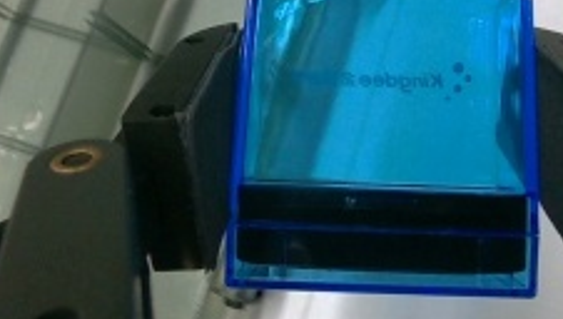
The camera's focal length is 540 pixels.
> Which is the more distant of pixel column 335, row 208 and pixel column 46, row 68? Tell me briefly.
Farther: pixel column 46, row 68
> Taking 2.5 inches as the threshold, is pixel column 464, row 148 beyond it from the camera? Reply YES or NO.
YES
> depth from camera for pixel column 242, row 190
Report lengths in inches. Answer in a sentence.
I'd say 3.5 inches.
